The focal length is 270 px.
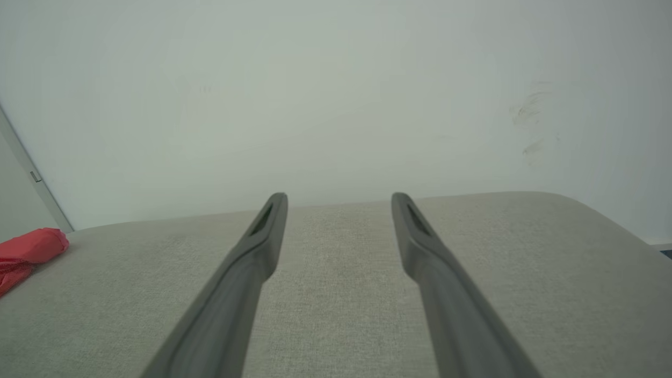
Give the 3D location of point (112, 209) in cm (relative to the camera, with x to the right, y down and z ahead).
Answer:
(-69.7, 6.5, 79.7)

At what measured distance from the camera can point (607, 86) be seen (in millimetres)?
523

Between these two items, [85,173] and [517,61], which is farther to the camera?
[85,173]

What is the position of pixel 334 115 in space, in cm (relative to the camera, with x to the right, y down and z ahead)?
(-0.3, -17.3, 61.2)

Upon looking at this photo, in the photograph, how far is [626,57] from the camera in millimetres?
497

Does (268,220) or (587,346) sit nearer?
(268,220)

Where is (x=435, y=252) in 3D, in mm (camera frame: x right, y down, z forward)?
(30, 19, 78)

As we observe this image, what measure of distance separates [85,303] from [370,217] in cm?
42.0

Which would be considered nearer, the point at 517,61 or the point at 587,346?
the point at 587,346

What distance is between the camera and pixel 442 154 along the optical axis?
621 millimetres

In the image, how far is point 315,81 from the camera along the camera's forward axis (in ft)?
1.924

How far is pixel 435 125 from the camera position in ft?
1.959

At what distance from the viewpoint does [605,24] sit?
1.574 ft

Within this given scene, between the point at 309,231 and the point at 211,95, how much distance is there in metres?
0.438

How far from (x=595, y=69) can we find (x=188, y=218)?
918 millimetres

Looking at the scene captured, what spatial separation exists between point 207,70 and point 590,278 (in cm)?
76.0

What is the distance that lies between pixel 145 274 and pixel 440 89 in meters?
0.638

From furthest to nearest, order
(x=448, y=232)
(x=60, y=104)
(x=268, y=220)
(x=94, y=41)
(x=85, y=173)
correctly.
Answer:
(x=85, y=173), (x=60, y=104), (x=94, y=41), (x=448, y=232), (x=268, y=220)

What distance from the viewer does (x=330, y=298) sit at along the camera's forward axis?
0.290 m

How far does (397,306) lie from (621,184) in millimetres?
721

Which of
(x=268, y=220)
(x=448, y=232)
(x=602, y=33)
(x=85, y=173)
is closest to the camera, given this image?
(x=268, y=220)

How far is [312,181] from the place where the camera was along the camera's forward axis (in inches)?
26.95

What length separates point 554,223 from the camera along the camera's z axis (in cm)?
36.8
